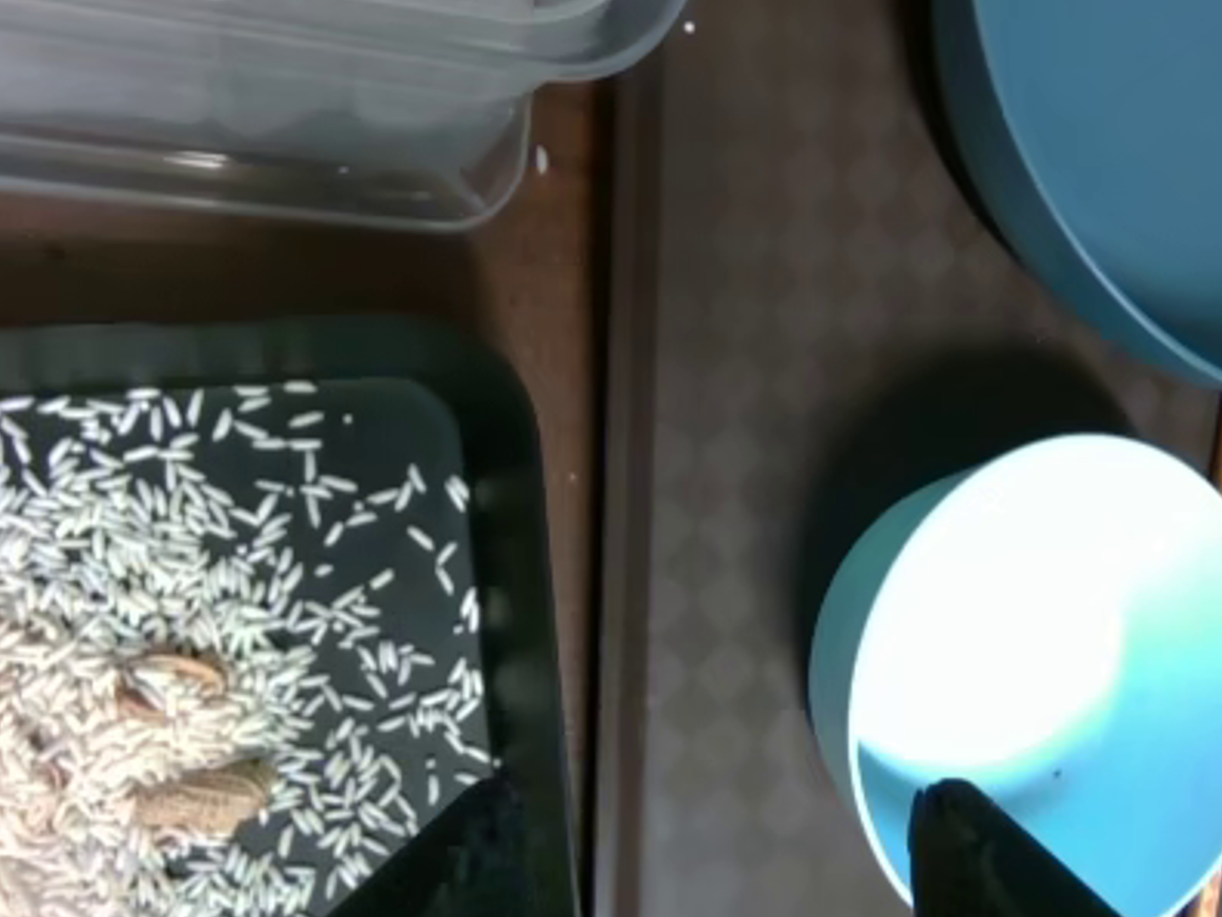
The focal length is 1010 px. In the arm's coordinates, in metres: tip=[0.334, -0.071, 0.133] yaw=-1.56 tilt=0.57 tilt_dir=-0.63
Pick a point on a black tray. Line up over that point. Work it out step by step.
Black tray: at (347, 350)
Spot straight below the gripper: (490, 620)
Error right in the image ≈ -0.030 m
Error up in the image ≈ 0.058 m
Image right, in the arm's axes = (cos(yaw), sin(yaw)) = (cos(-1.56), sin(-1.56)) = (0.011, -1.000)
Image up, in the arm's axes = (-sin(yaw), cos(yaw)) = (1.000, 0.011)
Move = error right × image right + error up × image up = -0.030 × (0.011, -1.000) + 0.058 × (1.000, 0.011) = (0.058, 0.031) m
Target = tip + move = (0.334, -0.071) + (0.058, 0.031) = (0.392, -0.040) m
Length of the move = √(0.058² + 0.031²) = 0.066 m
Lined up already (within 0.02 m)? 0.066 ≥ 0.02, so no
